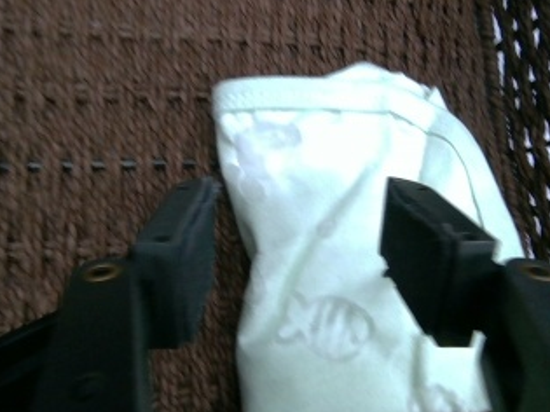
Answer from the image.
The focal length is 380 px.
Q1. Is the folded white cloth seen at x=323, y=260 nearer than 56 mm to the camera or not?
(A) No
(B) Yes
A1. A

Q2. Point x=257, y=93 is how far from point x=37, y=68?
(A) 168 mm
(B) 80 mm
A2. B

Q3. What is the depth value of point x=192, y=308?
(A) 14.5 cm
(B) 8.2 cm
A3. B

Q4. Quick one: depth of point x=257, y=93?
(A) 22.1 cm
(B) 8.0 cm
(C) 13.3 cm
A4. C

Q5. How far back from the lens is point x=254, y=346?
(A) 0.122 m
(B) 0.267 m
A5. A

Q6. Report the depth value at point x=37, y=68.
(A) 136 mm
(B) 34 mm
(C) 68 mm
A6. A

